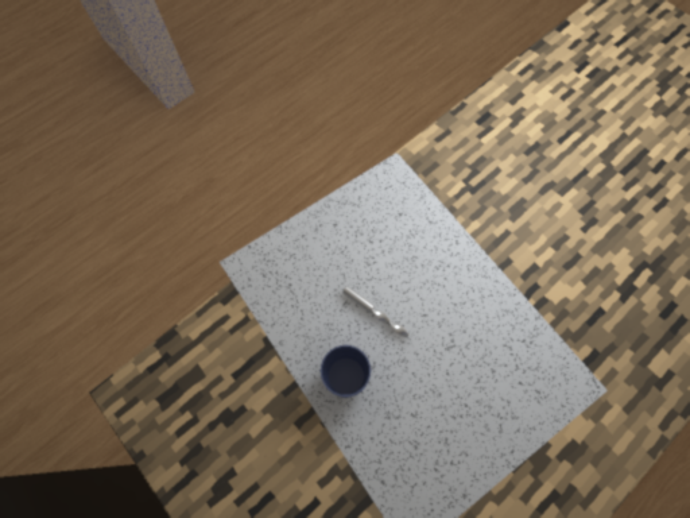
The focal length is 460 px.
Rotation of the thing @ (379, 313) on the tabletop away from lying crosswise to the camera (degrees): 38
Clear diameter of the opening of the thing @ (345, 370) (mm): 56
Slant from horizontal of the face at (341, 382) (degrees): 1
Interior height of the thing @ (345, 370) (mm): 52
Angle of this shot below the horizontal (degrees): 68
